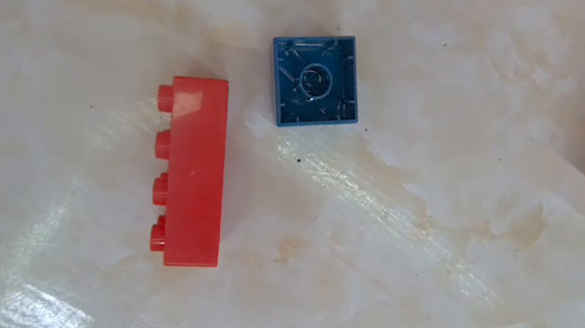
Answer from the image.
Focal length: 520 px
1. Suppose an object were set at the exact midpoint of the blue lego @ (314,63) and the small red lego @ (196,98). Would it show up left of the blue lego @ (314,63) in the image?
yes
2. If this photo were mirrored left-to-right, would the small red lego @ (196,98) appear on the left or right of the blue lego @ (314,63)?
right
